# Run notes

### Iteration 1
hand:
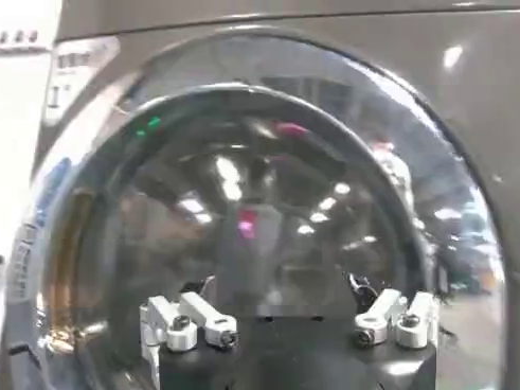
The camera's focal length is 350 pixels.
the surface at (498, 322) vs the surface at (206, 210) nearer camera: The surface at (498, 322).
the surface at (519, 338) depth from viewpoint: 28.6 centimeters.

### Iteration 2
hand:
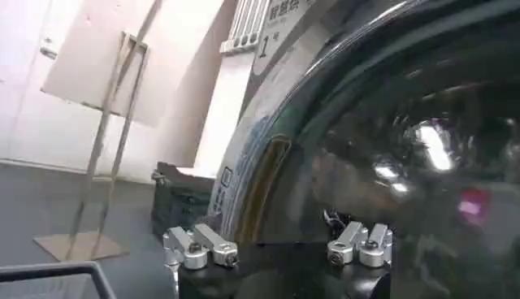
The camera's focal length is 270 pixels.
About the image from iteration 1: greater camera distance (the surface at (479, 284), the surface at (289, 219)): The surface at (289, 219).
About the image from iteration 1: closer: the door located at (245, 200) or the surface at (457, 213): The surface at (457, 213).
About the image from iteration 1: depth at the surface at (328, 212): 34.0 centimeters.
